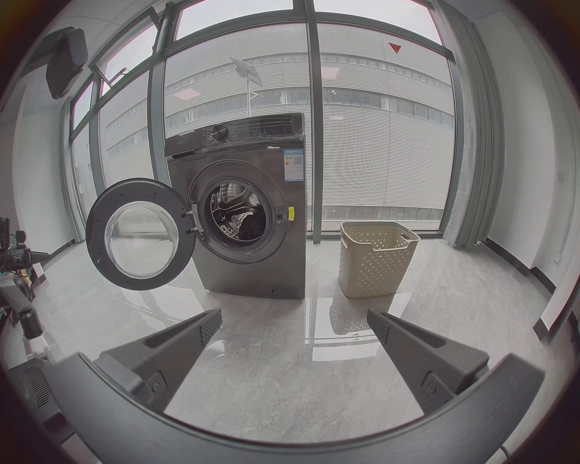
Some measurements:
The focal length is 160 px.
Q1. please estimate depth for pixel [381, 145]
A1. 1073 millimeters

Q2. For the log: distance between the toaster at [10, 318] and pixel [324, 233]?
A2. I can't find the toaster in this picture.

Q3. What's the distance from my viewpoint to the basket?
A3. 641 millimeters

Q4. Along the viewing direction, how far away is pixel [286, 221]?
A4. 599 millimeters

